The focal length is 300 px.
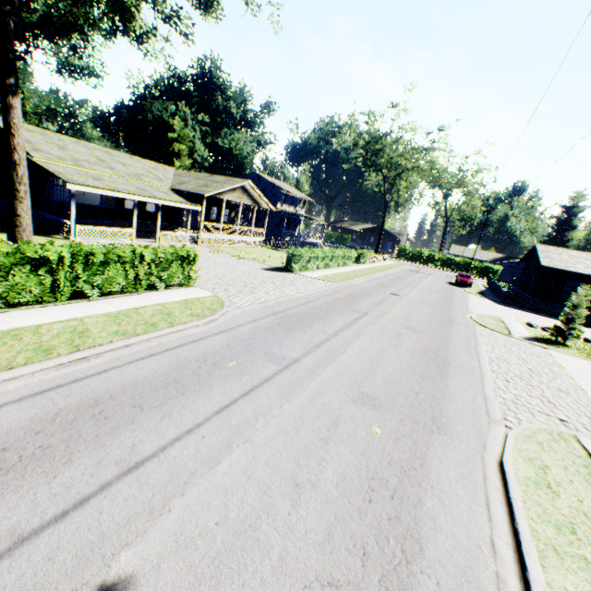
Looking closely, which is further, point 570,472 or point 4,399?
point 570,472

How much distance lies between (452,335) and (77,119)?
9489 centimetres

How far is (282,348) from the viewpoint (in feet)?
30.9

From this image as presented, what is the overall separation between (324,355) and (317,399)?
2.57 meters

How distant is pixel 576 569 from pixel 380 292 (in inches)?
745

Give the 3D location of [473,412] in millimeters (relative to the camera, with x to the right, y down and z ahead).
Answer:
(4775, 3138, 7938)

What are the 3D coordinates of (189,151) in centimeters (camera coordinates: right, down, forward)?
(-1932, -2624, 5400)

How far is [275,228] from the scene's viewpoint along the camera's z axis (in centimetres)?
5075

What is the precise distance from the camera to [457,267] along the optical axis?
6003 cm

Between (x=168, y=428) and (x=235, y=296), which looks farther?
(x=235, y=296)

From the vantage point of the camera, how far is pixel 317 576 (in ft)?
11.6

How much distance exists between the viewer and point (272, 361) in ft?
27.8

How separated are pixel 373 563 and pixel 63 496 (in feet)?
13.5

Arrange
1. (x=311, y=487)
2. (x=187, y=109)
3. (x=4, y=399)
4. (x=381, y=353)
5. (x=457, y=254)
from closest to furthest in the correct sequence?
(x=311, y=487)
(x=4, y=399)
(x=381, y=353)
(x=187, y=109)
(x=457, y=254)

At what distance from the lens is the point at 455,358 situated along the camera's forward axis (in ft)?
38.2

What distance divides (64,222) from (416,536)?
22.8 meters

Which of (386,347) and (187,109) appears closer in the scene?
(386,347)

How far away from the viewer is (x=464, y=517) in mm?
4754

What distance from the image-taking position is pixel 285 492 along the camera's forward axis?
452cm

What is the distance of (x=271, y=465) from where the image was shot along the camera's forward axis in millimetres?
4953

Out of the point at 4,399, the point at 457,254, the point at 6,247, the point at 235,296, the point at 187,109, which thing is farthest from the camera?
the point at 457,254

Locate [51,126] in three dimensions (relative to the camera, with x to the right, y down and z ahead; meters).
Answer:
(-55.74, -38.46, 67.44)

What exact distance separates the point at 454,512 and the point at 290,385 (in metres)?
3.99
